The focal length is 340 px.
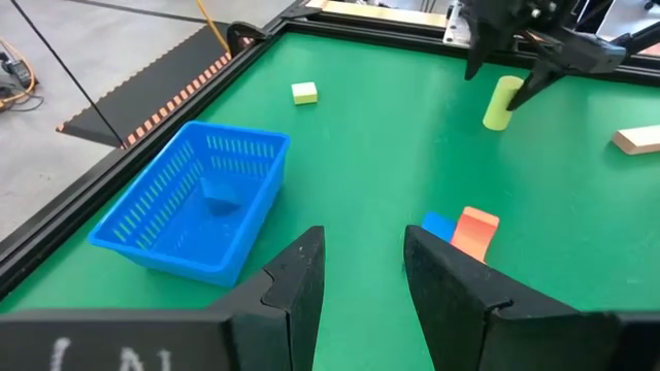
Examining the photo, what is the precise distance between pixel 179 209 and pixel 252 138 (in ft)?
0.34

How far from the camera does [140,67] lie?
7.512 feet

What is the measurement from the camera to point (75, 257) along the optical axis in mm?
304

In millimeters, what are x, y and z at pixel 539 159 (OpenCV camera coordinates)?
(240, -35, 383)

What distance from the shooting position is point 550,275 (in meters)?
0.28

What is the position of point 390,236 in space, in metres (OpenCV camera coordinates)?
(0.054, 0.045, 0.315)

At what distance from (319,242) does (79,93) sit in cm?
262.3

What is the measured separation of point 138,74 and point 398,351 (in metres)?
2.56

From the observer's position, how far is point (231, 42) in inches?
22.86

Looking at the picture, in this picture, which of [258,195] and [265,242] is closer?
[258,195]

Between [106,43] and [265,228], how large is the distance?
3010mm

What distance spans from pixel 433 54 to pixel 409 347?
0.48 meters

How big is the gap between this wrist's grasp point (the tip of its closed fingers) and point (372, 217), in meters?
0.22

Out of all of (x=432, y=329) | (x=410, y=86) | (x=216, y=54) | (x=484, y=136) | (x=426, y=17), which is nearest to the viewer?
(x=432, y=329)

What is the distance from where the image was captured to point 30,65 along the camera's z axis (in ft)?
7.66

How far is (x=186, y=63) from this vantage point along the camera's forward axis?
2311mm

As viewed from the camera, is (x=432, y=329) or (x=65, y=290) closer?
(x=432, y=329)

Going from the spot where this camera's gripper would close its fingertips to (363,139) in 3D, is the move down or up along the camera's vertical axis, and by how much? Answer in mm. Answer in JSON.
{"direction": "up", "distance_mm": 80}

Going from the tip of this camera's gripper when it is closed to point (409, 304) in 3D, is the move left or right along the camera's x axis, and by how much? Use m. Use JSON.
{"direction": "right", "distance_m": 0.053}

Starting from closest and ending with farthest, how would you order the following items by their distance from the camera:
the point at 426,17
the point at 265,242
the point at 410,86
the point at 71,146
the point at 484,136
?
the point at 265,242 < the point at 484,136 < the point at 410,86 < the point at 426,17 < the point at 71,146

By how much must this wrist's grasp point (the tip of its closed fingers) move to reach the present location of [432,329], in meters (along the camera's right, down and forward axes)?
(0.015, 0.016, -0.026)

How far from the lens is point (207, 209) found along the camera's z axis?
0.34m

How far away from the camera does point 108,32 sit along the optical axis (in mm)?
2685

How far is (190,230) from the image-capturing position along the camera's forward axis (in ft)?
1.05

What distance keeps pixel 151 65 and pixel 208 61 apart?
0.40 meters

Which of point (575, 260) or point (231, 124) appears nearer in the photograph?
point (575, 260)

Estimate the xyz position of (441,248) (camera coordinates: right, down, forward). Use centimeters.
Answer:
(2.8, 1.5, 8.6)
